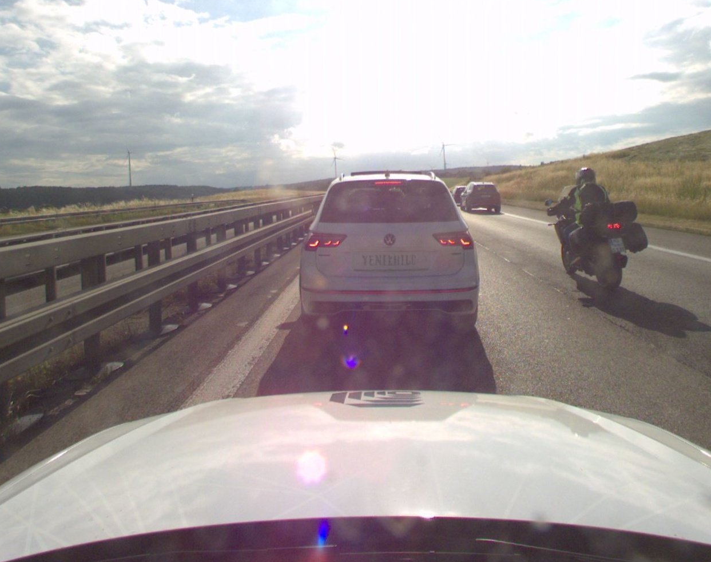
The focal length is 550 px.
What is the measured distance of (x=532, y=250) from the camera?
12302 mm

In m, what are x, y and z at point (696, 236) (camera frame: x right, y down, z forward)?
(9.61, -1.27, 15.44)

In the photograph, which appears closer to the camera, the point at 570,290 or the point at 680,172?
the point at 570,290

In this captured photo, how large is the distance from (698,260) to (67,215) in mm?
28414

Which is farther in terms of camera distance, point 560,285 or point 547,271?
point 547,271

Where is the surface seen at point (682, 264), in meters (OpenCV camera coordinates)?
(5.93, -0.33, 10.06)

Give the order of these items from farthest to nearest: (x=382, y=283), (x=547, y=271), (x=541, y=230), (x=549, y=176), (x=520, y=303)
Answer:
(x=549, y=176) > (x=541, y=230) > (x=547, y=271) > (x=520, y=303) > (x=382, y=283)

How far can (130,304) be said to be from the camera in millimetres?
4941

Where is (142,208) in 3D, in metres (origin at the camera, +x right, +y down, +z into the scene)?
(-14.54, -4.93, 37.83)

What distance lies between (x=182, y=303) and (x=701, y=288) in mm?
7408

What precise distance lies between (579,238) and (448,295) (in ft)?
12.0

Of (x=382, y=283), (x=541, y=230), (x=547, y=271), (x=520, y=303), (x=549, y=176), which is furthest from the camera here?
(x=549, y=176)

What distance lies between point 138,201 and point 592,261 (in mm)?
36178

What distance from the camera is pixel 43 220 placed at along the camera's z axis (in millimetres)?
26563

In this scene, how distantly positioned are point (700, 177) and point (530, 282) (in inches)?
1319

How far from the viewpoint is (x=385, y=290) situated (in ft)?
17.0

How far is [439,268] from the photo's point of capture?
17.0ft

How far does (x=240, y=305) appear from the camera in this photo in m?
7.20

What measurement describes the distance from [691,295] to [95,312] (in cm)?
704

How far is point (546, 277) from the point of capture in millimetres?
8890

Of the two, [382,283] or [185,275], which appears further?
[185,275]

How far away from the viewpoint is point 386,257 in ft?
17.3

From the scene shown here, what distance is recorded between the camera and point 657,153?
224ft
